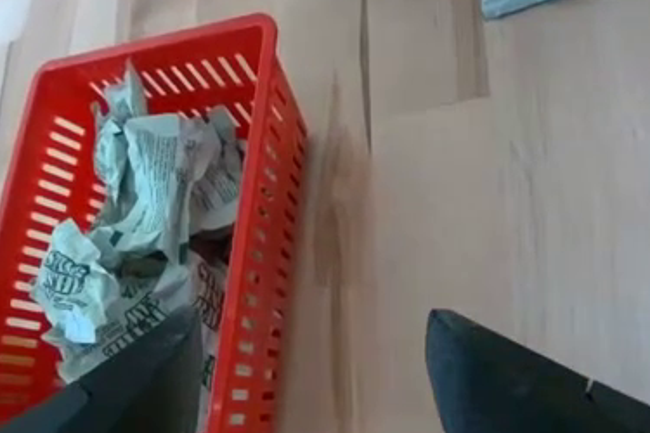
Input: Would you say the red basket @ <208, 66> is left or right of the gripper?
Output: left
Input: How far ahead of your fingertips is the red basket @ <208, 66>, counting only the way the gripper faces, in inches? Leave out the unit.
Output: 4.5
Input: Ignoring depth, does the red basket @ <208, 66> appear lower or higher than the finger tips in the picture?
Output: higher
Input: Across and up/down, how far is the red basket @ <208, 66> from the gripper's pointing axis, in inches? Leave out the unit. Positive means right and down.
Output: -1.2, -1.7
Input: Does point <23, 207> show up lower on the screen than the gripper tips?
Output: no
